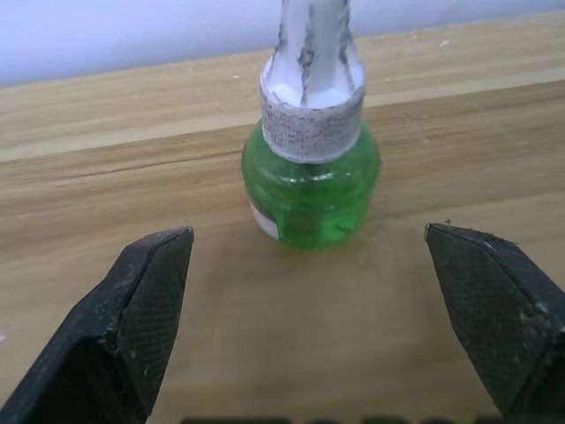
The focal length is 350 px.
Prompt: Which of the spot at (x=413, y=169) and the spot at (x=159, y=94) is the camera farther from?
Response: the spot at (x=159, y=94)

Prompt: The spot at (x=231, y=30) closer than 0.1 m to the lens? Answer yes or no.
Response: no

Prompt: Of the spot at (x=453, y=20) and the spot at (x=79, y=106), which lies nearer to the camera?
Response: the spot at (x=79, y=106)

Prompt: How far away does the spot at (x=79, y=67) sit from the point where this was shot? Round it.
Response: about 0.20 m

Prompt: Find the distance between the spot at (x=470, y=78) and the spot at (x=231, y=30). Round it.
Response: about 0.13 m

Prompt: Need depth of the spot at (x=470, y=78) from the camera. Round it.
Response: about 0.17 m

